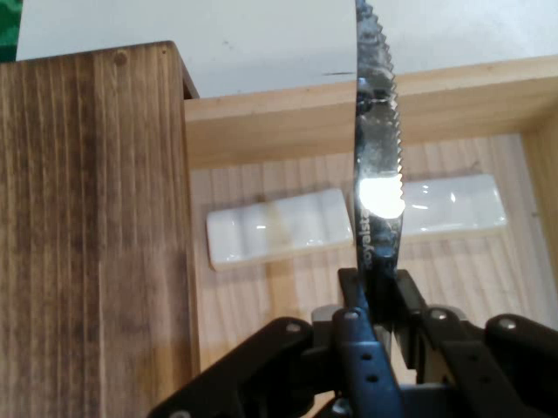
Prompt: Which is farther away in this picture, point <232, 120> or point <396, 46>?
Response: point <396, 46>

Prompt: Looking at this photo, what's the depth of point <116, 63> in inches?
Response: 12.5

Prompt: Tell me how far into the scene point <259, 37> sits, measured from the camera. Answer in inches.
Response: 18.6

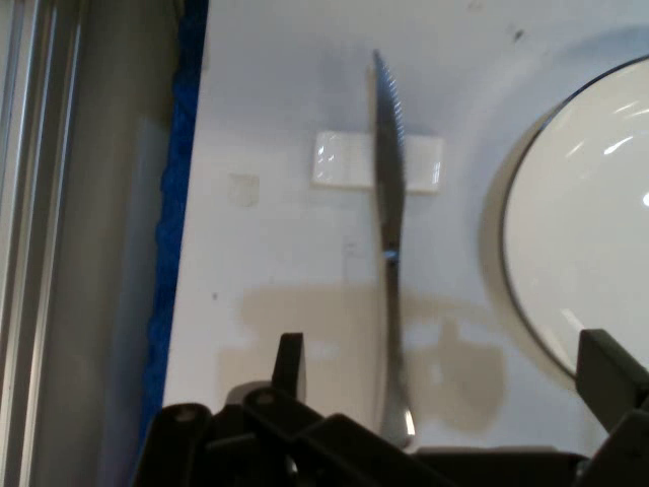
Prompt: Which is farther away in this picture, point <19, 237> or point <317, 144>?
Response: point <19, 237>

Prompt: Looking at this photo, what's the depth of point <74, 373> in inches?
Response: 25.2

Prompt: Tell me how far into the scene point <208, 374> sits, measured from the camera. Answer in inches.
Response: 15.2

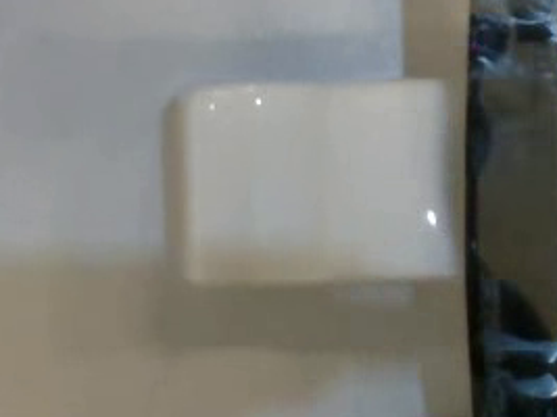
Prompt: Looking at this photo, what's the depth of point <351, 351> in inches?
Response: 8.2

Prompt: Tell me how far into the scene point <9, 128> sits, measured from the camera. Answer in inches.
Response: 8.3

